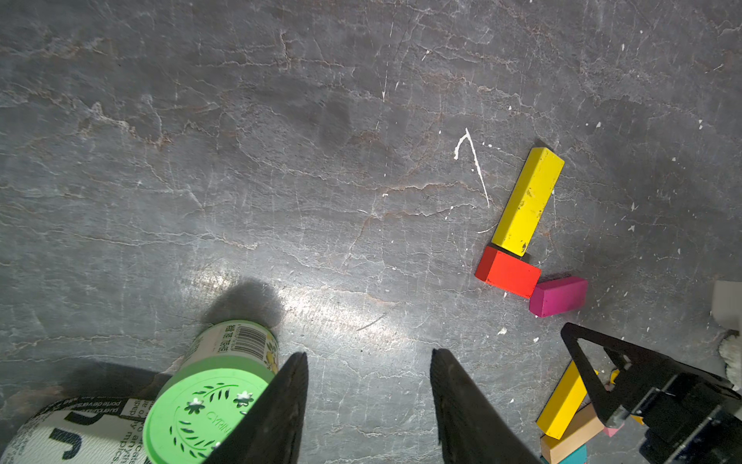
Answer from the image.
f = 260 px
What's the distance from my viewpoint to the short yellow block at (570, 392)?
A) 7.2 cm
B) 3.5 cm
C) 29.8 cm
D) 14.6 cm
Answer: C)
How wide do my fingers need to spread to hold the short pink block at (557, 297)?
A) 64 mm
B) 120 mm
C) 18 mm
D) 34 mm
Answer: D)
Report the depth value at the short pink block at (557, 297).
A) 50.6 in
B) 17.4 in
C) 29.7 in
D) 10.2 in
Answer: D)
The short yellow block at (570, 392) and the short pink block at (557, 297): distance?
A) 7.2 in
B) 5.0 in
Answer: B)
